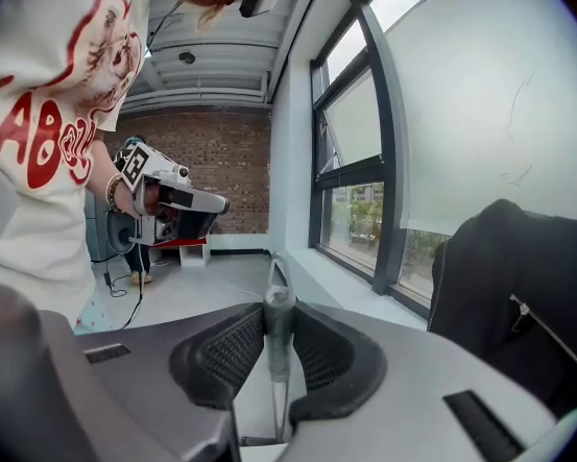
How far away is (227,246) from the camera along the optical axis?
2.700 m

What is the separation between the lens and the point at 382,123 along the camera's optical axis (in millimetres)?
735

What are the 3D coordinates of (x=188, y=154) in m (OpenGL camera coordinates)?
(-1.745, 1.318, -2.267)

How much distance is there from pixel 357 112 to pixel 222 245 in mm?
2696

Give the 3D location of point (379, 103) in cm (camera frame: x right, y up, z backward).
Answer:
(56.6, 77.9, -71.8)

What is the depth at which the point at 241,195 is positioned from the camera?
8.779 feet

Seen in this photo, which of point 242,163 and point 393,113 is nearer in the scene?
point 393,113

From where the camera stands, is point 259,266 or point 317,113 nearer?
point 317,113

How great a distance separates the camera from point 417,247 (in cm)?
68.4

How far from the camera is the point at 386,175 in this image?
76.3 centimetres

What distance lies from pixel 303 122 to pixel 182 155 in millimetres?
2138

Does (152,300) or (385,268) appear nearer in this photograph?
(385,268)

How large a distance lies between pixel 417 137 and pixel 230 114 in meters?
2.981

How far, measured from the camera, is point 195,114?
7.093 feet

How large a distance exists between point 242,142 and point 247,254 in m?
2.049

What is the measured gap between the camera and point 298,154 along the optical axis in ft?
5.239

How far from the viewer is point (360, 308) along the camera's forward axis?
0.702 m

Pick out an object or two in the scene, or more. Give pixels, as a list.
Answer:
- black jacket (523,285)
